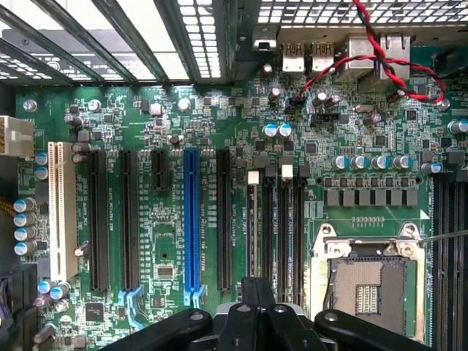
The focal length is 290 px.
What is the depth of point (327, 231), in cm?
19.2
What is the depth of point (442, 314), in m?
0.19
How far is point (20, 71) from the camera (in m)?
0.16
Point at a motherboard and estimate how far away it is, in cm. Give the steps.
Position in the image: (189, 190)
Edge pixels: (16, 215), (438, 208)
Size in the image = √((438 - 16)² + (215 - 208)²) = 422 px
True size ≈ 27.5 cm
Depth = focal length · true size / size in the image = 290 · 27.5 / 422 = 18.9 cm
